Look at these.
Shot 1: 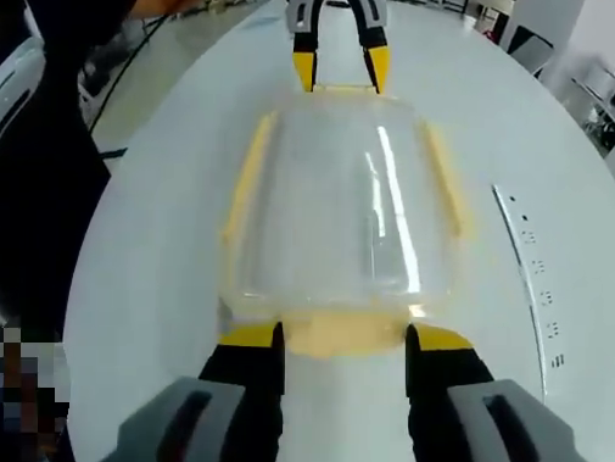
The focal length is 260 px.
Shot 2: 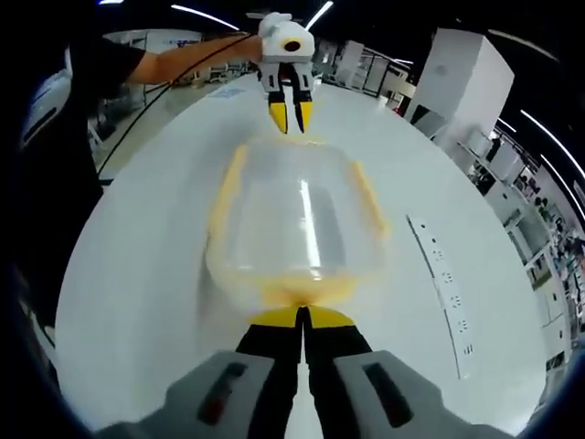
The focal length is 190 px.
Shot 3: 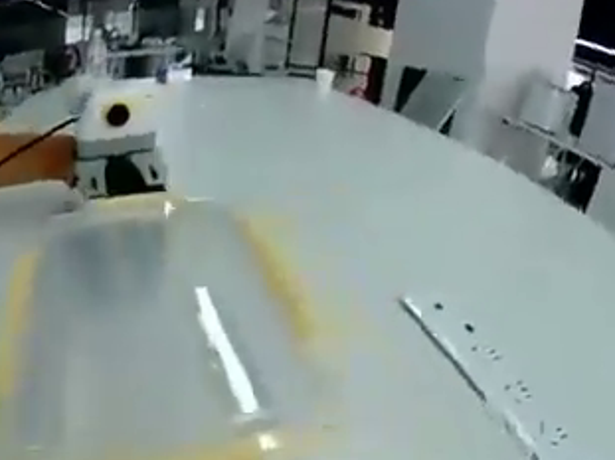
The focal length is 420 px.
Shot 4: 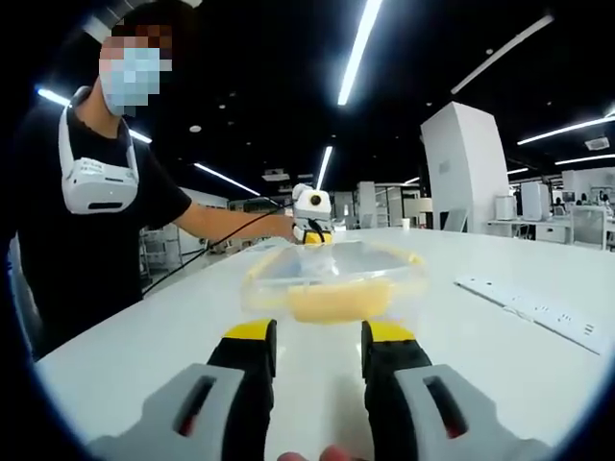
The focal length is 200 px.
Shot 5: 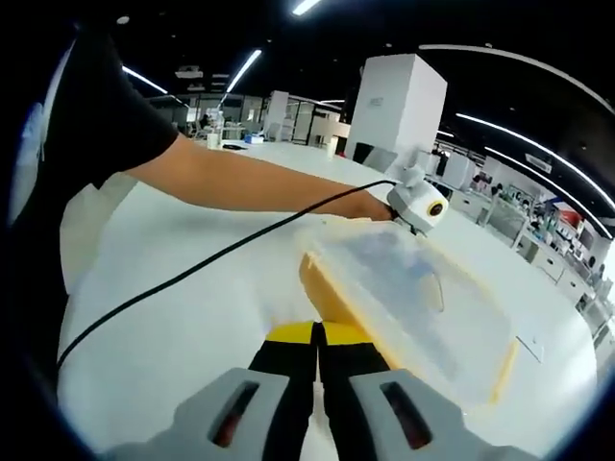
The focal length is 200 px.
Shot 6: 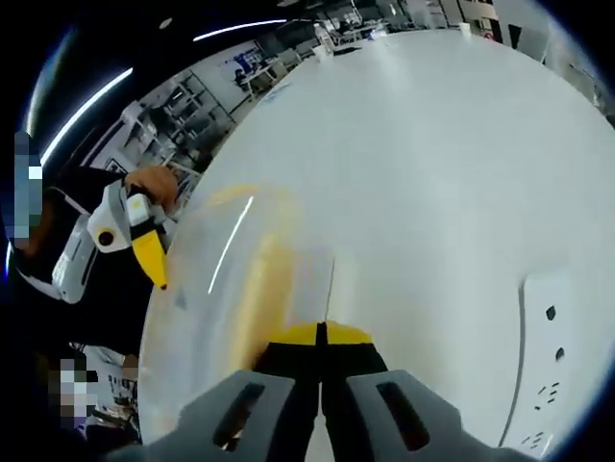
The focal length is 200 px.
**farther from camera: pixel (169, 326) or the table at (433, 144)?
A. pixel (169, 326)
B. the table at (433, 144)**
A. pixel (169, 326)

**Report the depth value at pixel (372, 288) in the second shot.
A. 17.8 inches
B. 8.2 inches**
B. 8.2 inches

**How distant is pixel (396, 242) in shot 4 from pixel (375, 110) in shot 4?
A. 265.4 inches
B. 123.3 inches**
B. 123.3 inches

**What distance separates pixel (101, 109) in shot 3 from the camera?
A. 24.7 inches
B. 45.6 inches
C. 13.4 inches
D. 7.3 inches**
C. 13.4 inches

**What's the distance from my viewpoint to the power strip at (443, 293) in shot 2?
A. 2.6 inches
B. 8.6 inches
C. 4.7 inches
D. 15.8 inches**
B. 8.6 inches

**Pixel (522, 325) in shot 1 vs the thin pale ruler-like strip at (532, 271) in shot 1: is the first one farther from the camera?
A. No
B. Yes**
A. No

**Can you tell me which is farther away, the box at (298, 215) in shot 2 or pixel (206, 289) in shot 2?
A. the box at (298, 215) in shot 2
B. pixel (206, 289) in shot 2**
A. the box at (298, 215) in shot 2

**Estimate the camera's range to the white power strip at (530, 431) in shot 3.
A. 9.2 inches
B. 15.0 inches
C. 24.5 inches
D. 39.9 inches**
A. 9.2 inches

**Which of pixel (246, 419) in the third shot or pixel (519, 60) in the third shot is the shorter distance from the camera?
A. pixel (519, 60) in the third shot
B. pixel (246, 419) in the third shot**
B. pixel (246, 419) in the third shot

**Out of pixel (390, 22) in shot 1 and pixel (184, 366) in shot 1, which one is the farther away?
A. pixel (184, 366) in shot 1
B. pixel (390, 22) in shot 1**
B. pixel (390, 22) in shot 1

